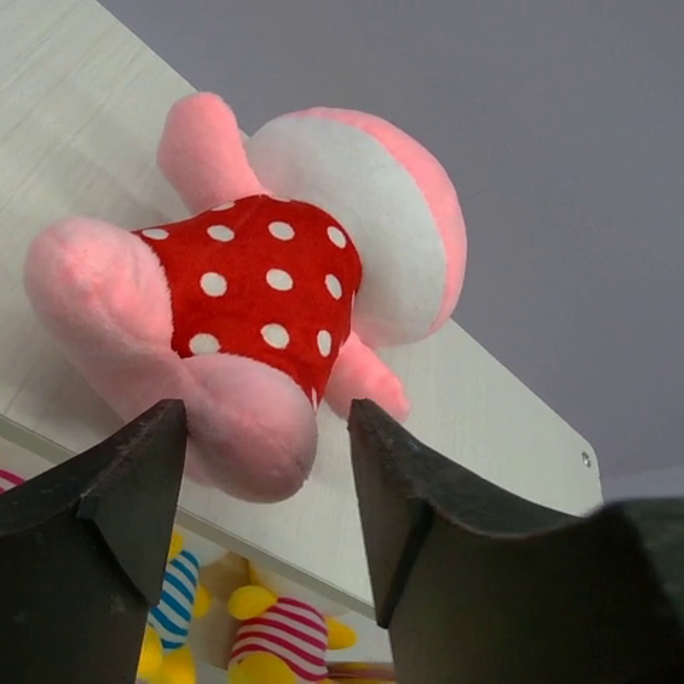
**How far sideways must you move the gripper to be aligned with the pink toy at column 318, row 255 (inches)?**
0.6 in to the right

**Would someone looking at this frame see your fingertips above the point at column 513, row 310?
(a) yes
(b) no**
b

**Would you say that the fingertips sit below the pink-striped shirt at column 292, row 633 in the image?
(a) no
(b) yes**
a

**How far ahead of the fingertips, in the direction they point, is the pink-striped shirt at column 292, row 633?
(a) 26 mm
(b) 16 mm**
a

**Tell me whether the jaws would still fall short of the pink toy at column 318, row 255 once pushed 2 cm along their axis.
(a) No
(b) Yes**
b

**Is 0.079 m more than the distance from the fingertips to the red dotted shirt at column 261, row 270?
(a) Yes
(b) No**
a

